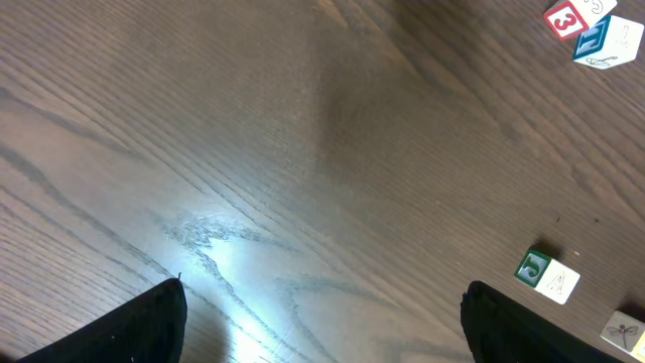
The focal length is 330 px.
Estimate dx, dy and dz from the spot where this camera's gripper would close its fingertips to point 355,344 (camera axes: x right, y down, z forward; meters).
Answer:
(0.028, 0.111, 0.196)

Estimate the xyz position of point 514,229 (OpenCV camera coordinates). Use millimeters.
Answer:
(171, 43, 295)

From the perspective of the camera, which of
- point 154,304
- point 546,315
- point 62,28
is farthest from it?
point 546,315

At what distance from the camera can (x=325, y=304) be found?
286 mm

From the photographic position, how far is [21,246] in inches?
10.31

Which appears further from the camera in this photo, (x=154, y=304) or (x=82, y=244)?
(x=82, y=244)

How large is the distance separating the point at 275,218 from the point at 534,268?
0.227 meters

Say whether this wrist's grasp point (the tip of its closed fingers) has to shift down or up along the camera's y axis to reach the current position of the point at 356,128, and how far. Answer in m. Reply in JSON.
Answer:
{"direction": "up", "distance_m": 0.079}

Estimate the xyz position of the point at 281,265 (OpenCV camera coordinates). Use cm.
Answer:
(-3.7, 7.2, 28.0)

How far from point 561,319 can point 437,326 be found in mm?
121

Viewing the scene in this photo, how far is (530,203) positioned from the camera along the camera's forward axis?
0.294m

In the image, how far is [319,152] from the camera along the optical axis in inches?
10.87

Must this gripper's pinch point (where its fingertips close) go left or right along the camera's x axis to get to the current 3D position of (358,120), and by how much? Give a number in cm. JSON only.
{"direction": "right", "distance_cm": 2.9}

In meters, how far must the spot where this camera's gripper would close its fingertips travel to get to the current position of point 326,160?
0.189

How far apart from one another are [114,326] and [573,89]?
14.37 inches

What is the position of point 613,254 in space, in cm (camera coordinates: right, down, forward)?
(27.1, 6.8, 30.4)

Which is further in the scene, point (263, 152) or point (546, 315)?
point (546, 315)

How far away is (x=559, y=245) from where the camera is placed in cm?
30.0

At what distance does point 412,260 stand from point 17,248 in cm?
32.7

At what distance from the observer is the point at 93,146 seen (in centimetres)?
26.1

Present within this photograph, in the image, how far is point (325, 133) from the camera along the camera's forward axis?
0.275 metres

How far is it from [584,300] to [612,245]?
0.058 metres

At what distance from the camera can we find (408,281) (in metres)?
0.291

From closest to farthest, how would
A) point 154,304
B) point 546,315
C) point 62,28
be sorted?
point 154,304 → point 62,28 → point 546,315

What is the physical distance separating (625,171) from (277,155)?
0.318 meters

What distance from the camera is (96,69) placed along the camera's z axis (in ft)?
0.843

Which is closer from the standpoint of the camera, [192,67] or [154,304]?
[154,304]
